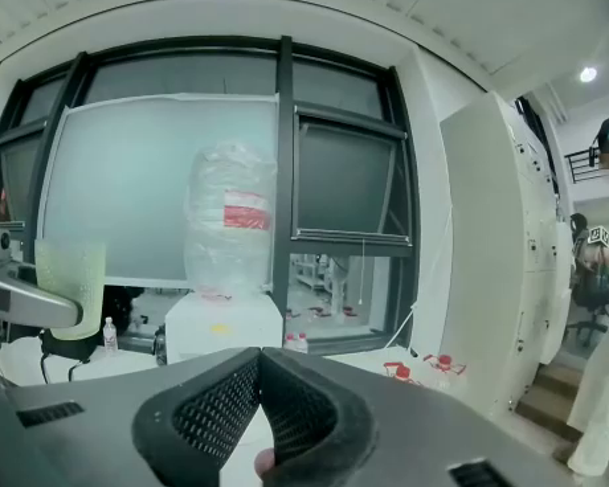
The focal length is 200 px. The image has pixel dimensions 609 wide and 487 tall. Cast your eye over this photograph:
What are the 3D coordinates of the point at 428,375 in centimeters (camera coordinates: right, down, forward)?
(63.7, 62.8, 83.9)

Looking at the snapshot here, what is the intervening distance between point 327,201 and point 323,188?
0.09 metres

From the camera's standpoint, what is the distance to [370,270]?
4.814 feet

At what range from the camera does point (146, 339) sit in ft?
2.96

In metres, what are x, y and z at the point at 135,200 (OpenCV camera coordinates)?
(-0.970, -0.267, 0.900)

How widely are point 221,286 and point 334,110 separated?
129.8 cm

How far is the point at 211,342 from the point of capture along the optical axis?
1.406 ft

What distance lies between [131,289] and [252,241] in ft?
3.48

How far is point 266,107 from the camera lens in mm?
1172

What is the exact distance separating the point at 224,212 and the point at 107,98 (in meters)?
1.64

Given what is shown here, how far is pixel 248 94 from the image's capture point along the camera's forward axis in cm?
113.5

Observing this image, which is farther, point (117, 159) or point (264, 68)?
point (264, 68)

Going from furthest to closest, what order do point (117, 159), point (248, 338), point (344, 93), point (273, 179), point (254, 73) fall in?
point (344, 93), point (254, 73), point (117, 159), point (273, 179), point (248, 338)

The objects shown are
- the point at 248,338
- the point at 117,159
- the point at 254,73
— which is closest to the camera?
the point at 248,338

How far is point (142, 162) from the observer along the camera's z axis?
3.003 ft

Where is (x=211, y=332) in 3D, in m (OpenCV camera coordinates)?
(-0.224, 0.224, 0.431)

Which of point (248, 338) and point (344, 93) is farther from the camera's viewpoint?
point (344, 93)

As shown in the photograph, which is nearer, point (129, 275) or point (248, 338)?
point (248, 338)

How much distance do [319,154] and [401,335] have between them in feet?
4.52

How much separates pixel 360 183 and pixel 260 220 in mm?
1061

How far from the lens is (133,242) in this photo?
89.0 cm

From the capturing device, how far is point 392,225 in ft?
4.92

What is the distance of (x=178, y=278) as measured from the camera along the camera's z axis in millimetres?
971
